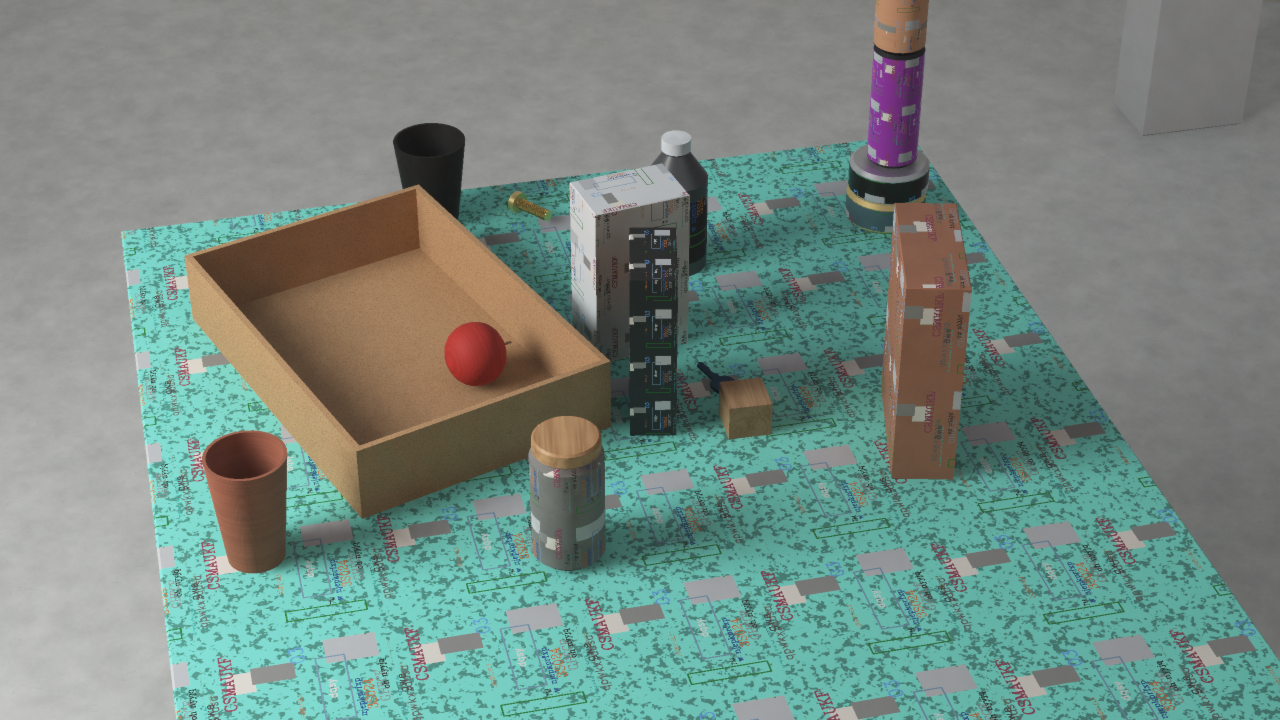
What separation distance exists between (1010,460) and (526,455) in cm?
44.6

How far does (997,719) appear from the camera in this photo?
1.834 metres

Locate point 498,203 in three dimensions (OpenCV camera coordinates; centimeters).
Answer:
(-15.4, -17.0, 249.5)

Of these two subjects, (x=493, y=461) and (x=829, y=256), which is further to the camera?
(x=829, y=256)

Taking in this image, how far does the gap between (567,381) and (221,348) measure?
38.0cm

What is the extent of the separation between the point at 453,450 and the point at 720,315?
0.375 meters

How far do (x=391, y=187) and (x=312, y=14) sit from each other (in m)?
0.704

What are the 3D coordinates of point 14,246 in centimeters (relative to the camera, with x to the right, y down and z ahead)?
(-103.5, -18.8, 380.3)

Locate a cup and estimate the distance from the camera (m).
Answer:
(249,497), 1.925 m

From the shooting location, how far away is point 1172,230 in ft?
12.614

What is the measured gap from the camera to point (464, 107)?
4199 mm

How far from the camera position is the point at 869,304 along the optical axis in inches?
91.76

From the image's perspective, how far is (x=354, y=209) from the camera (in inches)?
92.27

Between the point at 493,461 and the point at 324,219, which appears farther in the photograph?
the point at 324,219

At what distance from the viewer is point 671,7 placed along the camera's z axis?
4.539 meters

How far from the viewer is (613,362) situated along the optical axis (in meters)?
2.246

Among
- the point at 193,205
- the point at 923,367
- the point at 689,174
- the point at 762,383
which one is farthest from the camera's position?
the point at 193,205

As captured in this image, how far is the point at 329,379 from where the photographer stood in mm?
2217
